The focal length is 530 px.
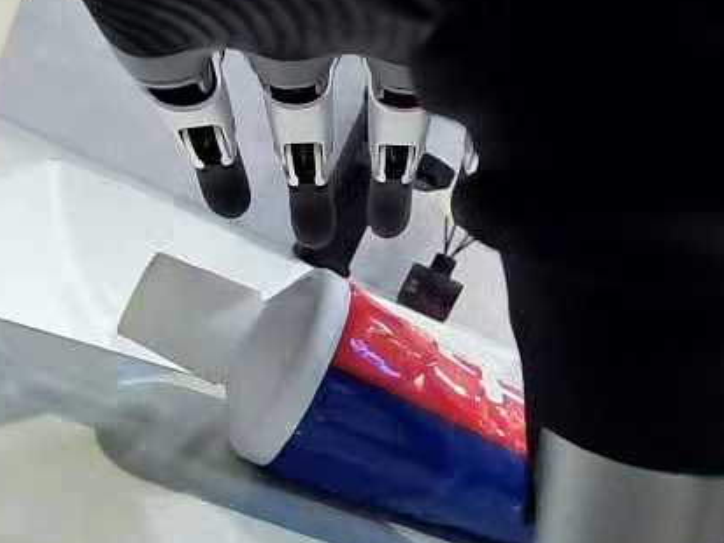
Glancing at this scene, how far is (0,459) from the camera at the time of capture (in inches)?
3.53

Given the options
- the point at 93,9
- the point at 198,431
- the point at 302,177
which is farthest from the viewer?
the point at 302,177

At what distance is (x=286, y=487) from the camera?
0.385ft

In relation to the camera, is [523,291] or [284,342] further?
[284,342]

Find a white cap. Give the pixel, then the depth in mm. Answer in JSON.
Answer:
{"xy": [284, 359], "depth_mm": 107}

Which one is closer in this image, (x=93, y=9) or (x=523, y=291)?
(x=523, y=291)

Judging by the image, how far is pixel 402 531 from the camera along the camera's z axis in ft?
0.393

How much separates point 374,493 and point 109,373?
0.072 meters

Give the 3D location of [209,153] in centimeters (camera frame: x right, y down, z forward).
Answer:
(-4.5, -3.5, 16.4)

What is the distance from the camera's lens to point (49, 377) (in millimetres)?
121

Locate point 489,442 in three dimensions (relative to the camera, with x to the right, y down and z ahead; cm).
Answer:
(2.8, 3.8, 11.1)

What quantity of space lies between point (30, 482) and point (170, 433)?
34mm

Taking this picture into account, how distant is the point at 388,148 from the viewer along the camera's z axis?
0.172 m

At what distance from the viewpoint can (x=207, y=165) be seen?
0.168m

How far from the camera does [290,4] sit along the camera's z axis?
69mm

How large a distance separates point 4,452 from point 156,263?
0.177ft

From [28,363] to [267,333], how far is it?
0.181 ft

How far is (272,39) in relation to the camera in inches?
3.11
